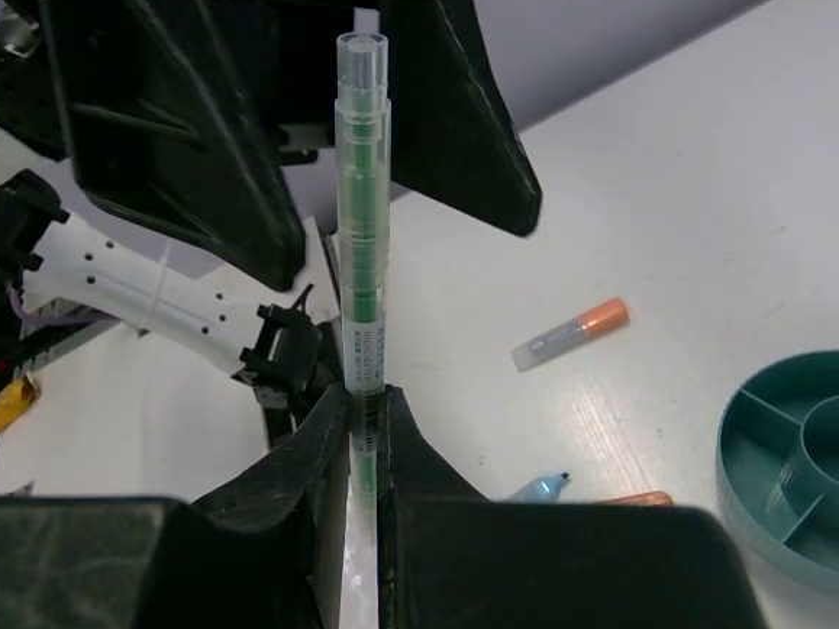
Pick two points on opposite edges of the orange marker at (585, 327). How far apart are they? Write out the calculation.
Actual span ≈ 12.0 cm
Edge pixels: (514, 363), (625, 307)
Span in pixels = √((625 − 514)² + (363 − 307)²) = 124 px
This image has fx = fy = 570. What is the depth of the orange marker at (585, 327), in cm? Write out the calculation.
Distance from the camera = focal length × actual span ÷ span in pixels = 570 × 12.0 ÷ 124 = 55.2 cm
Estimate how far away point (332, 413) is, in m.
0.118
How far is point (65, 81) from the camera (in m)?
0.136
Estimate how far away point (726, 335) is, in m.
0.507
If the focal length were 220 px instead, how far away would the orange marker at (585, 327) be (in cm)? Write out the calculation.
Distance from the camera = focal length × actual span ÷ span in pixels = 220 × 12.0 ÷ 124 = 21.3 cm
